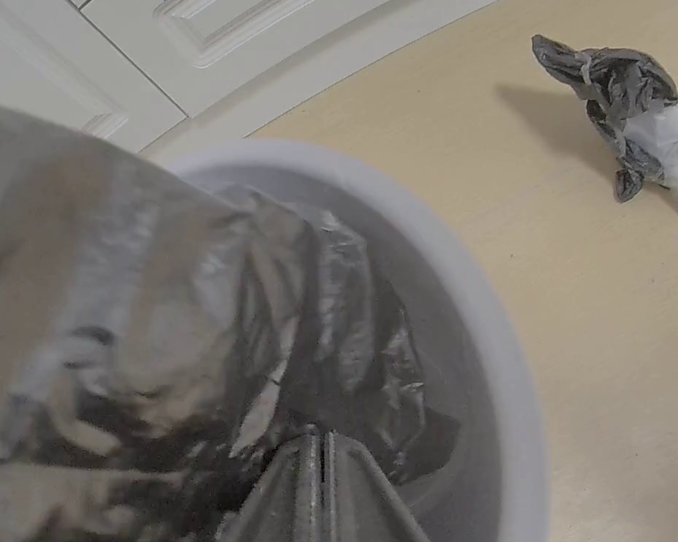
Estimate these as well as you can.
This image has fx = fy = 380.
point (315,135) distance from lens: 44.5 centimeters.
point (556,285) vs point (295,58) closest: Point (556,285).
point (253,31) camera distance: 35.3 centimeters.
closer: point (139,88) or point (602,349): Point (602,349).
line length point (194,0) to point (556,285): 42.5 centimeters.
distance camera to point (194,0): 29.9 centimeters.
